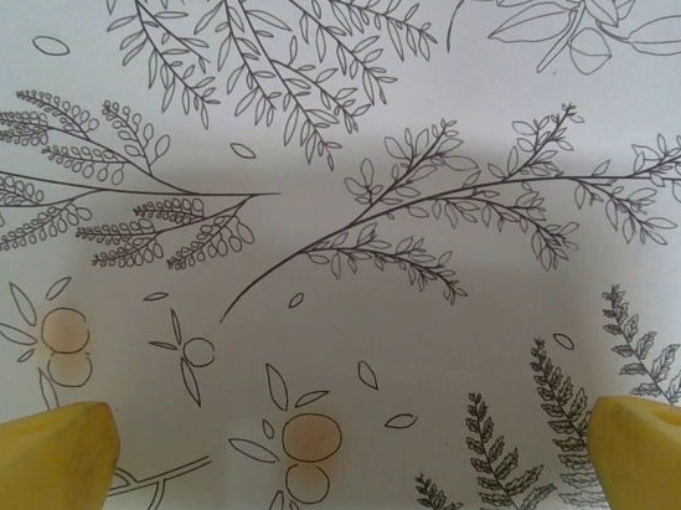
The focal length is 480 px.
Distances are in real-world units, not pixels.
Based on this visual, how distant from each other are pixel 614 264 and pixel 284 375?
7.5 cm

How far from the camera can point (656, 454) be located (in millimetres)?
76

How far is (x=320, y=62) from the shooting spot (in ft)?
0.337

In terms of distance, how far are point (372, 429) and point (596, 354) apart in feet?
0.167

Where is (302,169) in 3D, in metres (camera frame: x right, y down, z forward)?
(-0.008, -0.018, 0.103)

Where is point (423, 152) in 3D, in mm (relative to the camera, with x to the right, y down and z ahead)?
(18, -22, 103)

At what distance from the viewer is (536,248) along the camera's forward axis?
10.3 centimetres

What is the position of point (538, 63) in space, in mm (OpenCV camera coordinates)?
(43, -41, 102)

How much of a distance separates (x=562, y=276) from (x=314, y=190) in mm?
56

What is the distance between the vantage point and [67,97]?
0.340 feet

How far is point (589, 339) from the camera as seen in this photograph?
0.104 meters

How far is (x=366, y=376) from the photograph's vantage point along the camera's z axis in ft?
0.343

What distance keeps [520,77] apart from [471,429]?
0.251 ft

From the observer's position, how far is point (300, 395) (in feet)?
0.344

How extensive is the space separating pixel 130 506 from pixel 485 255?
0.310ft

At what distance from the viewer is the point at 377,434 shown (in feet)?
0.344

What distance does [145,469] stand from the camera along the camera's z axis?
106mm

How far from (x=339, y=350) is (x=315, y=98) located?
54 millimetres
